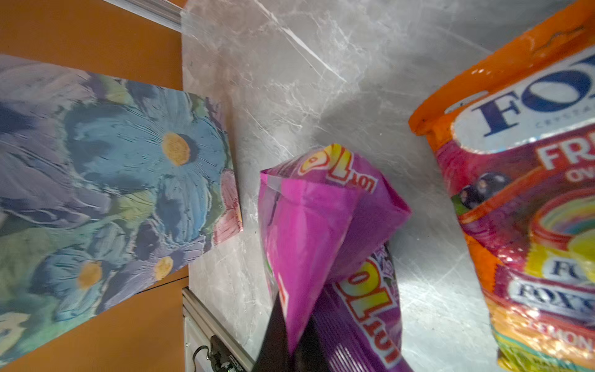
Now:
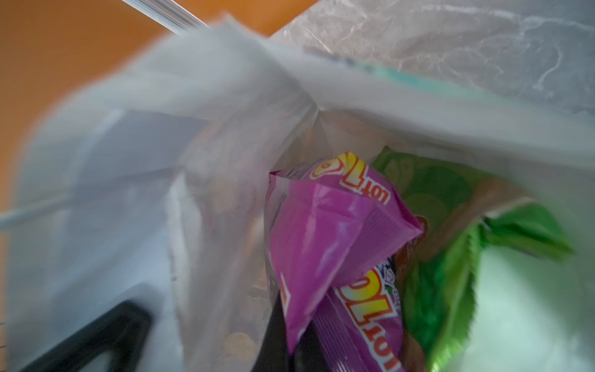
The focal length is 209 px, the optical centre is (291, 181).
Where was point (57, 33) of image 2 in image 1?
out of view
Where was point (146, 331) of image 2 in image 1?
moved
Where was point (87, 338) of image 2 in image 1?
moved
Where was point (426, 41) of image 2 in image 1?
out of view
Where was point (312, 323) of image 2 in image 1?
on the gripper
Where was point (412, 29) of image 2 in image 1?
out of view
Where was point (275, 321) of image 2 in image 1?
on the gripper
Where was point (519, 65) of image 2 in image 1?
out of view
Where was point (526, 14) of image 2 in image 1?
out of view
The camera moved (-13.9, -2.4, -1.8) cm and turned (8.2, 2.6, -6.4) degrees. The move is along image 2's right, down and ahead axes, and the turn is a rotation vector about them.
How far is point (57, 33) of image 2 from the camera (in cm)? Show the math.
Match in image 1: out of view, so can't triangulate
Depth ~ 38.6 cm
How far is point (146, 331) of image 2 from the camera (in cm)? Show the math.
Match in image 1: it moved, so can't triangulate
Depth ~ 9.2 cm
